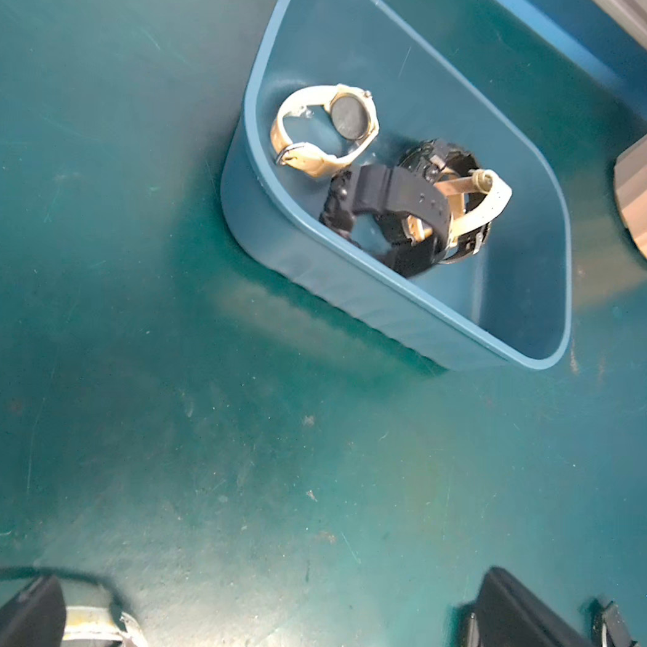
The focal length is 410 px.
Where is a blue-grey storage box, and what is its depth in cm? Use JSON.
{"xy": [452, 317], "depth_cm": 21.8}
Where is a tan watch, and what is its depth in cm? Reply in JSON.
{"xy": [349, 106], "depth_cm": 26.5}
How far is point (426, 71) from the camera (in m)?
0.263
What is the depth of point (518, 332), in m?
0.288
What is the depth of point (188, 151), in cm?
23.6
